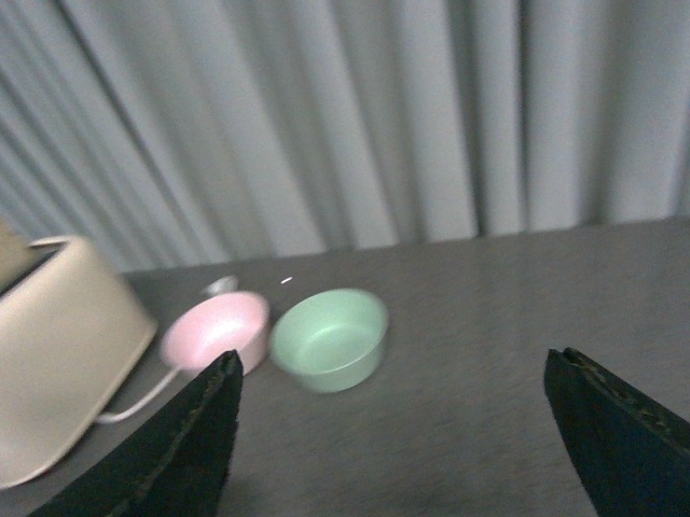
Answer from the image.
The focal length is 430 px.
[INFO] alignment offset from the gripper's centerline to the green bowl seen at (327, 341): 0.030 m left, 0.245 m down
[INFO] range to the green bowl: 0.477 m
